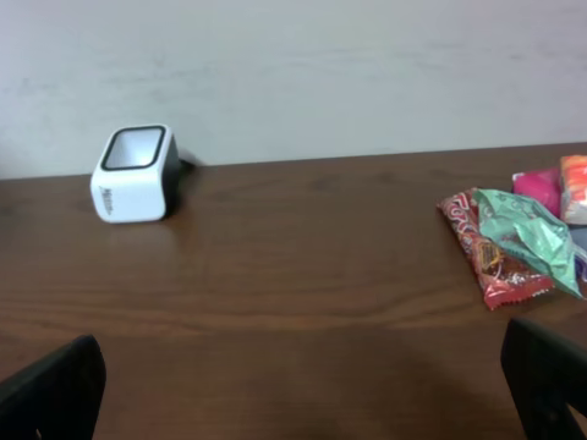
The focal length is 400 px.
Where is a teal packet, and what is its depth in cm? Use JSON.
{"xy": [520, 225], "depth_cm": 33.8}
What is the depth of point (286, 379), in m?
0.282
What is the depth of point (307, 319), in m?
0.330
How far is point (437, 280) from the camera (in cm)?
35.8
